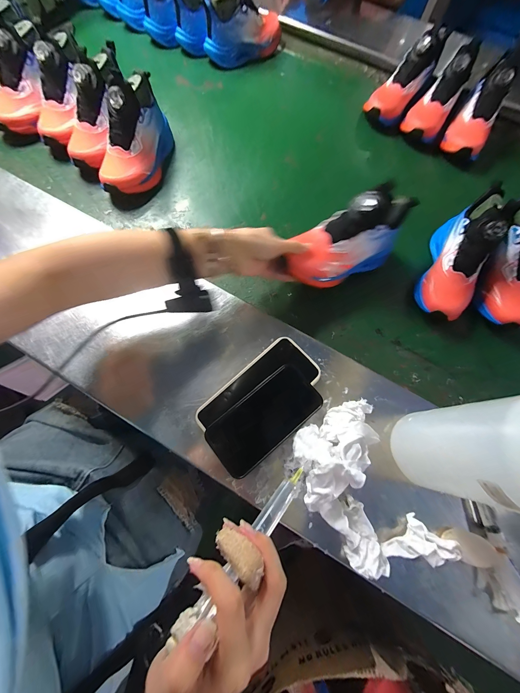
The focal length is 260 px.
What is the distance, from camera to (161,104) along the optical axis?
1.955ft

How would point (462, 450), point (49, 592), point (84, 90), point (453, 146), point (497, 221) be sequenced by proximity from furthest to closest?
point (453, 146), point (84, 90), point (497, 221), point (49, 592), point (462, 450)

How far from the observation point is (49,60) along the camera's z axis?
487 millimetres

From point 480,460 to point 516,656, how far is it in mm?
271

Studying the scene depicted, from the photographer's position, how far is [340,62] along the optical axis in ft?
2.318

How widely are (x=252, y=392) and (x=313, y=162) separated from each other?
0.530m

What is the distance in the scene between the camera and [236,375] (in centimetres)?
36.3

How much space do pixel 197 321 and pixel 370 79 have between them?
0.817 metres

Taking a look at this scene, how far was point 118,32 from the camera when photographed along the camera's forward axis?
683 mm

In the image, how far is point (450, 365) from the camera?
43.0 cm

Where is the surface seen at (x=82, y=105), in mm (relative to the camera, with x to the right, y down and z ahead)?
(-330, -446, 484)

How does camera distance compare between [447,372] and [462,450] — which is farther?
[447,372]

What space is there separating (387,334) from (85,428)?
0.531m

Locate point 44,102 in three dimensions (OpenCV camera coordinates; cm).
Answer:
(-42.3, -47.9, 51.2)

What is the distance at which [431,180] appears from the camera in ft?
1.934

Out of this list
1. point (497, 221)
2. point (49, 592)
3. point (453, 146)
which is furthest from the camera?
point (453, 146)

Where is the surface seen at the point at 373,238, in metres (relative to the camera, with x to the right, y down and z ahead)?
(0.178, -0.168, 0.407)

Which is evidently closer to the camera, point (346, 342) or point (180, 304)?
point (180, 304)

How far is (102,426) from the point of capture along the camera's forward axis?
0.454 meters

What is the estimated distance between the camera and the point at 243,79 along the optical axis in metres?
0.659

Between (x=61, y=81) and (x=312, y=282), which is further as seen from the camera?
(x=61, y=81)

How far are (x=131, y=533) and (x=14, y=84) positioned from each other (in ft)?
2.817

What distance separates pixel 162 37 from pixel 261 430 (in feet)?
3.221
